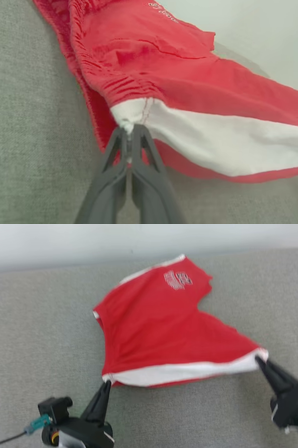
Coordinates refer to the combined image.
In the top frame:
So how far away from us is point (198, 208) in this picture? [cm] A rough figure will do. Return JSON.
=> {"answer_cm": 18}
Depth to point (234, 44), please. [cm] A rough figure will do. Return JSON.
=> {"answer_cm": 79}
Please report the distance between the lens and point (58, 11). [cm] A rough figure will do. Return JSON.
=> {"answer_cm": 21}
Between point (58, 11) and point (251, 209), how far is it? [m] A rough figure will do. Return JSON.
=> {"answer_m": 0.24}
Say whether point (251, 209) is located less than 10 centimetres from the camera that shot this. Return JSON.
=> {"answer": false}
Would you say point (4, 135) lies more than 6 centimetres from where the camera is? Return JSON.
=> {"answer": true}
